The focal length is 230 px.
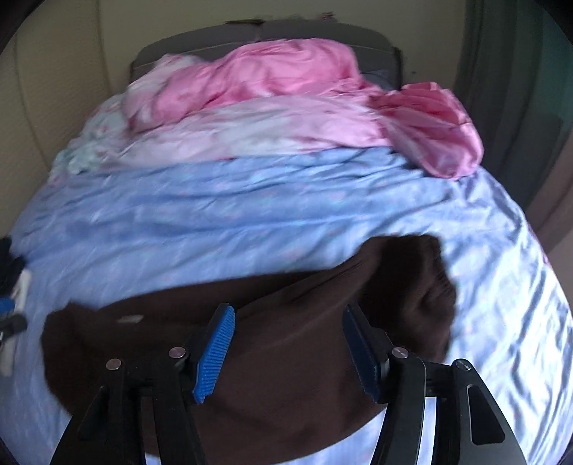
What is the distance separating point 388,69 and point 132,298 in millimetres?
1671

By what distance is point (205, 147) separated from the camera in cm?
41.7

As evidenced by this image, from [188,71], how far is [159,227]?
0.437 metres

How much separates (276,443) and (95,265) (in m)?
0.352

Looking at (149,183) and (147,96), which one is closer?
(149,183)

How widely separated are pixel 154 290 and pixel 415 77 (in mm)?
2094

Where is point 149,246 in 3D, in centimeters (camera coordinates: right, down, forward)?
(-20.1, 1.9, 29.9)

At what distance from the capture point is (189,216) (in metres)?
0.317

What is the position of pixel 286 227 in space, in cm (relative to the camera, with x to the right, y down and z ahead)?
(0.0, -0.8, 32.8)

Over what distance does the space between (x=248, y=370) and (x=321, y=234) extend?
20.7cm

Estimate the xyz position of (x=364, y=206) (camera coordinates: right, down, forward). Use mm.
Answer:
(122, -42, 349)

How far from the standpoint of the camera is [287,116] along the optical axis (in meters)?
0.430

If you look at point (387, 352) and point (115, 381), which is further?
point (387, 352)

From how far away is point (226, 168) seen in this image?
0.397 metres

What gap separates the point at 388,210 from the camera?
354 millimetres

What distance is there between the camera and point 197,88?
448 millimetres

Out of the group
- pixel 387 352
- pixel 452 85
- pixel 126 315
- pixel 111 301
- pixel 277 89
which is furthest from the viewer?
pixel 452 85

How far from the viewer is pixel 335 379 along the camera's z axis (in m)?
0.175

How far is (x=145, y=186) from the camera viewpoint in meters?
0.360

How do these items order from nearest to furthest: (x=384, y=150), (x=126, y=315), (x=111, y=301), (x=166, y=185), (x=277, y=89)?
(x=126, y=315)
(x=111, y=301)
(x=166, y=185)
(x=384, y=150)
(x=277, y=89)

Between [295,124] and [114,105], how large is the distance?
76.6 cm

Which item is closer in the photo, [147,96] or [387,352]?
[387,352]

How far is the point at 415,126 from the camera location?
0.430 m
